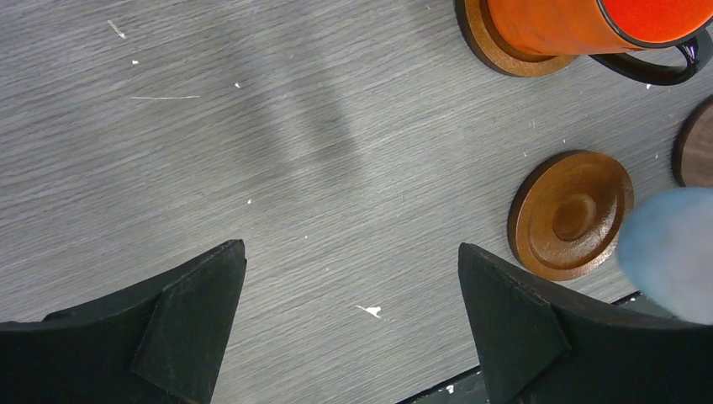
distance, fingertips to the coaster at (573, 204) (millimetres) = 225
